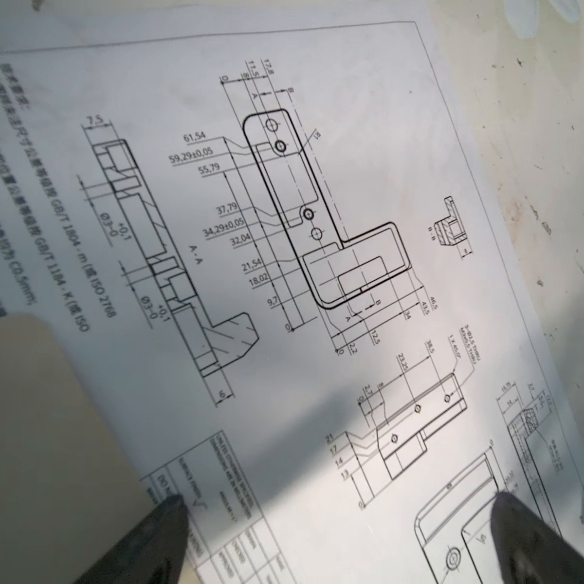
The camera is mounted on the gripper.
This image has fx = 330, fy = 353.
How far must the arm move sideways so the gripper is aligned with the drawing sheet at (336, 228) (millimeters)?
Right: 1 mm
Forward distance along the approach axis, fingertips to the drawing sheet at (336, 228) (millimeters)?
About 66 mm
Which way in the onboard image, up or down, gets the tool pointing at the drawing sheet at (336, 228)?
Up
